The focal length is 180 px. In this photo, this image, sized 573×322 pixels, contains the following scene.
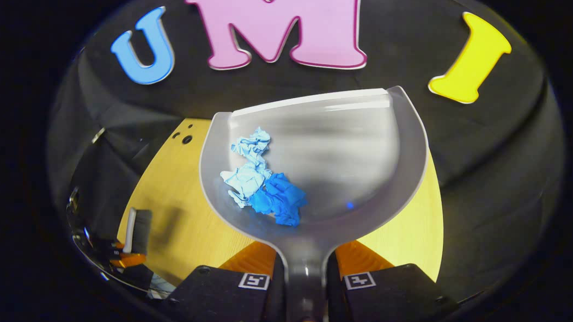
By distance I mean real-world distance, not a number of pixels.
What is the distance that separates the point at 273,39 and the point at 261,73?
0.101 meters

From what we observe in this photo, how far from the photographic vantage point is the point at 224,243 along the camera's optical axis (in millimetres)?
367

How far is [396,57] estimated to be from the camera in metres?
0.211

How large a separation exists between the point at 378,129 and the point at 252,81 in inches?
12.90

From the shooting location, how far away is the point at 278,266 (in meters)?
0.086

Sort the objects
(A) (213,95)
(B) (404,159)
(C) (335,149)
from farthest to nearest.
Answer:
(A) (213,95) → (C) (335,149) → (B) (404,159)

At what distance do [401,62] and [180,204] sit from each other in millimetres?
671

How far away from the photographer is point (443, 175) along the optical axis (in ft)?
1.853

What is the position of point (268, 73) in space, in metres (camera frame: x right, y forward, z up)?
(-0.044, 0.333, 0.213)

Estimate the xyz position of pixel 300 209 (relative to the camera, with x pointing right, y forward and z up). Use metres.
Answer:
(0.012, 0.150, -0.050)

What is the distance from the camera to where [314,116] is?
170 mm

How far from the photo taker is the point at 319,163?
0.522 feet

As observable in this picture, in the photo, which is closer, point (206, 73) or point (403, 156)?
point (403, 156)

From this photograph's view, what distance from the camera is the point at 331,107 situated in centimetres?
16.5

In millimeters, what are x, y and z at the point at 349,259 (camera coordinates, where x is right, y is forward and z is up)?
(37, 86, -70)

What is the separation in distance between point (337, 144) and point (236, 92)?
0.360 meters

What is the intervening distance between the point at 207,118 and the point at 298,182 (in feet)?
1.792

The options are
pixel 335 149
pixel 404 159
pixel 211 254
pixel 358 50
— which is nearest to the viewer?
pixel 404 159

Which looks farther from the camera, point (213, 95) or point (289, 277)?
point (213, 95)

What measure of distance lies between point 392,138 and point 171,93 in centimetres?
61.9

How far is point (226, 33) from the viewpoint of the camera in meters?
0.237

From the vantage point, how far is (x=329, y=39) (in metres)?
0.222

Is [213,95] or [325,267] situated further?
[213,95]
